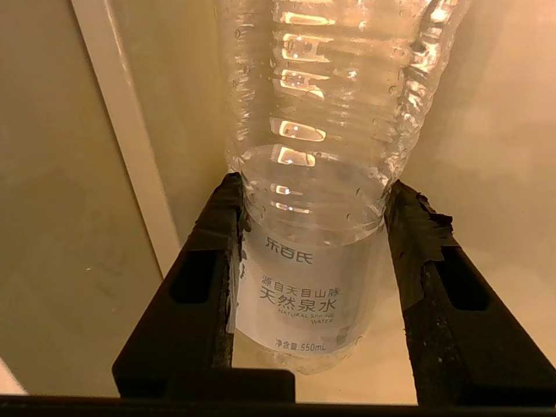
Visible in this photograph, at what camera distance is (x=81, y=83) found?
11.6 cm

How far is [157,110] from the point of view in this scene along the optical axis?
5.18 inches

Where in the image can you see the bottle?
[313,145]

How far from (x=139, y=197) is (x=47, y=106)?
0.046m

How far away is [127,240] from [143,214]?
11mm

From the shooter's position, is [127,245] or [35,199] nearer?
[35,199]

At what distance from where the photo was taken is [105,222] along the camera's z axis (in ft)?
0.430

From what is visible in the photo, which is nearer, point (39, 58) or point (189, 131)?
point (39, 58)

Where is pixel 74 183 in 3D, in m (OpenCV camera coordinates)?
(-0.064, -0.008, 0.116)

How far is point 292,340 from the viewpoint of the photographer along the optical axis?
0.455 ft

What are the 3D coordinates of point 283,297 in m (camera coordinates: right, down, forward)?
(0.002, 0.031, 0.129)

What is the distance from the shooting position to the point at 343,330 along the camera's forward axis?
141 mm

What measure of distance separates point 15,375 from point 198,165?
0.311 feet

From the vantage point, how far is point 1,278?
94 millimetres

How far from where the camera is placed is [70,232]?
0.116 m

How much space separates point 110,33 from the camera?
11.2 centimetres

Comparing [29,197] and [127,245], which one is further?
[127,245]

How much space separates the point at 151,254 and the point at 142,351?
10.0 cm
